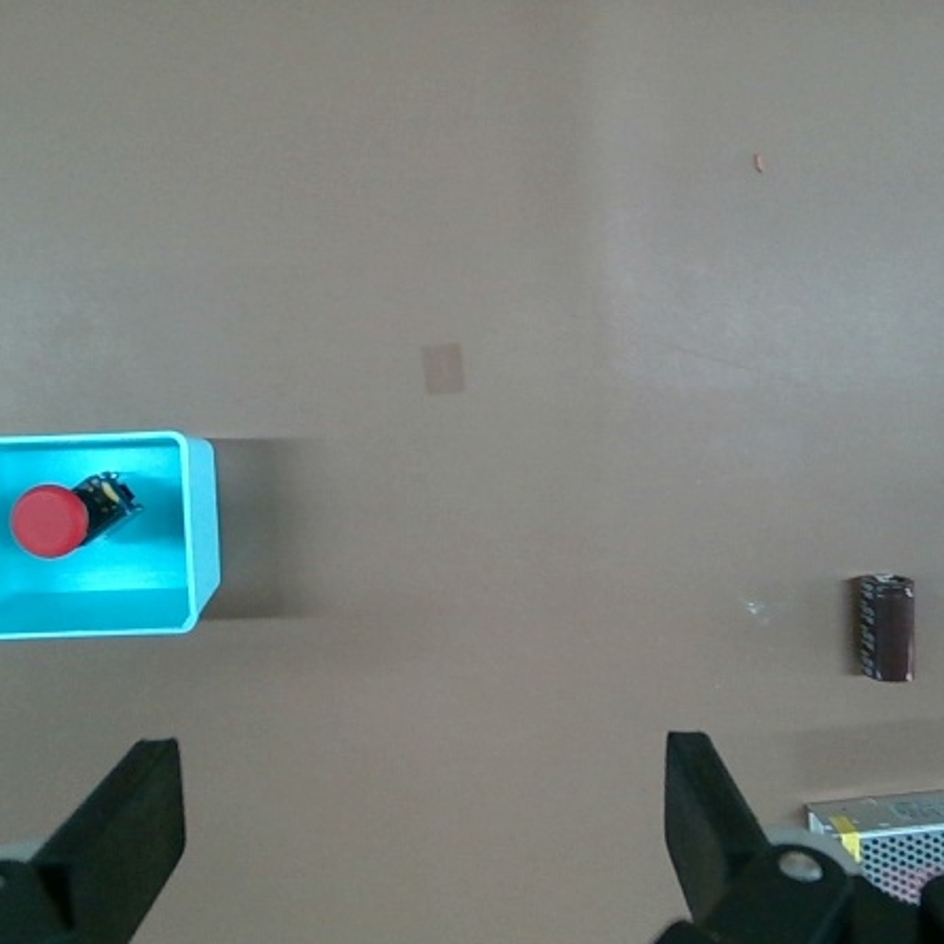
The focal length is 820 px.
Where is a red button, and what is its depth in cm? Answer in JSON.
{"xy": [47, 521], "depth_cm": 42.2}
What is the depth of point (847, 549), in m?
0.52
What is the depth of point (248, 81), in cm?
48.9
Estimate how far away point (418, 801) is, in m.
0.52
